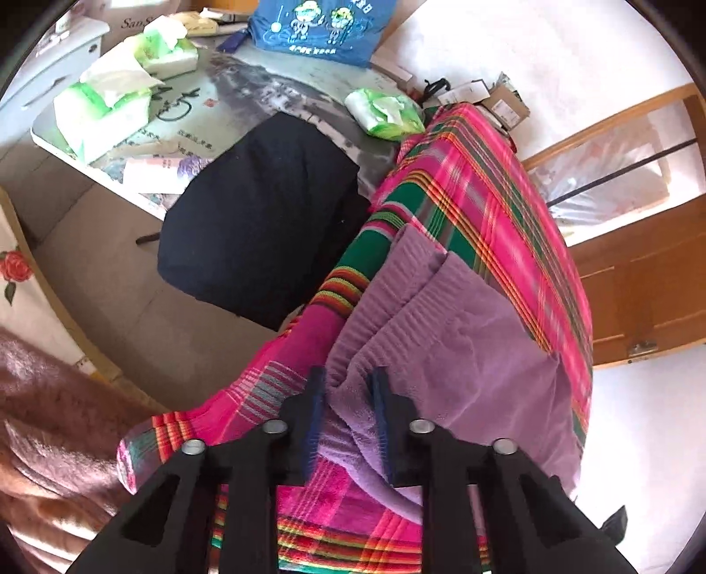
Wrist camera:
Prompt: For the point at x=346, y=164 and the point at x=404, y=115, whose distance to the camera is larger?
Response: Of the point at x=346, y=164 and the point at x=404, y=115, the one farther from the camera is the point at x=404, y=115.

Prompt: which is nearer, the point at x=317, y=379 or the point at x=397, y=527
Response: Between the point at x=317, y=379 and the point at x=397, y=527, the lens is nearest to the point at x=317, y=379.

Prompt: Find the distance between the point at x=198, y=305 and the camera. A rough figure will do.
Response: As far as I can tell, the point at x=198, y=305 is 720 mm from the camera.

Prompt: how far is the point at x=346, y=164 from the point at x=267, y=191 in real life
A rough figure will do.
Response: The straight-line distance between the point at x=267, y=191 and the point at x=346, y=164 is 110 mm.

